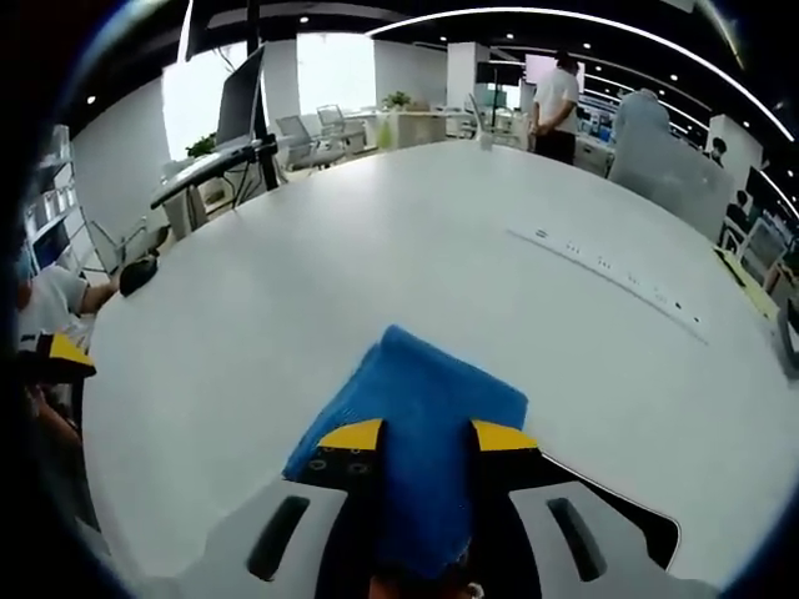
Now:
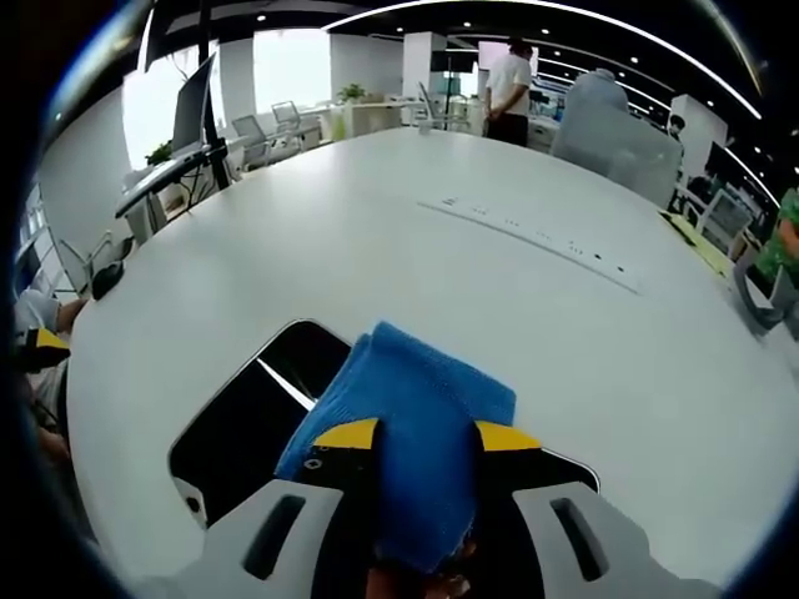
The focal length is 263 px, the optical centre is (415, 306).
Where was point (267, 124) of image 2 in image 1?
[312, 125]
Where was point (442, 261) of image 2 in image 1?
[549, 305]
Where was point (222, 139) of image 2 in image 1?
[272, 135]
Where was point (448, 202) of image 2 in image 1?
[537, 232]
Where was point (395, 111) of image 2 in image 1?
[440, 121]
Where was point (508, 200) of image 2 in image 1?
[590, 233]
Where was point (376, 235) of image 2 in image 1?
[473, 265]
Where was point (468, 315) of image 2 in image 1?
[582, 371]
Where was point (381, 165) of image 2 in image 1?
[453, 180]
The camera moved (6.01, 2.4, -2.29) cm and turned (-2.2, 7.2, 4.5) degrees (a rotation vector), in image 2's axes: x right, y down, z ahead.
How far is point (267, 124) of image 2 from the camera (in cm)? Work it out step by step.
In image 1: (312, 125)
Lens distortion: too large to triangulate
Depth by eye ≈ 257.4 cm
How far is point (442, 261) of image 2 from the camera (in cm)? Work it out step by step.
In image 1: (549, 305)
Lens distortion: too large to triangulate
Depth by eye ≈ 23.3 cm
